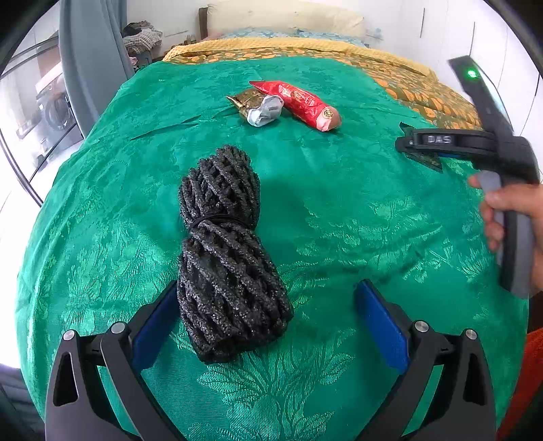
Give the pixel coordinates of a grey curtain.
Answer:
(91, 60)

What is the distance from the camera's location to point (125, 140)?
21.2 centimetres

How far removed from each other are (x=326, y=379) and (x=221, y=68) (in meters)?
0.589

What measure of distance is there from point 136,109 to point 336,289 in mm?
421

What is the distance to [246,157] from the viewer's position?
0.429 feet

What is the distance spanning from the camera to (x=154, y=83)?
0.351 m

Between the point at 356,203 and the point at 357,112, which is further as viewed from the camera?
the point at 357,112

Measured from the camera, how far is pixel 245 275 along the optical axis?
0.247 feet

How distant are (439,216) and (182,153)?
25.1cm

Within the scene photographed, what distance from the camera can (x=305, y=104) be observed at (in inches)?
8.11

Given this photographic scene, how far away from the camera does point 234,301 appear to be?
0.230 feet

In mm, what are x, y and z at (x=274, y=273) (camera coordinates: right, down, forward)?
(2, 19, 84)

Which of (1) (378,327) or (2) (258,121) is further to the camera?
(2) (258,121)

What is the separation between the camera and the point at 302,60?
463 millimetres

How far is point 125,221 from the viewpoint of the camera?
0.136 m

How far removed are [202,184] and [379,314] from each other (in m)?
0.110

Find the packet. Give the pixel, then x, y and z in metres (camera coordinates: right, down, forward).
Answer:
(424,157), at (0.184, -0.083, 0.189)

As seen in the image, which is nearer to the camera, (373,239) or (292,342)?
(292,342)

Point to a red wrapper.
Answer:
(298, 102)

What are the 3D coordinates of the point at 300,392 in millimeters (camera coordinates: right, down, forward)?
(14, 80, 77)
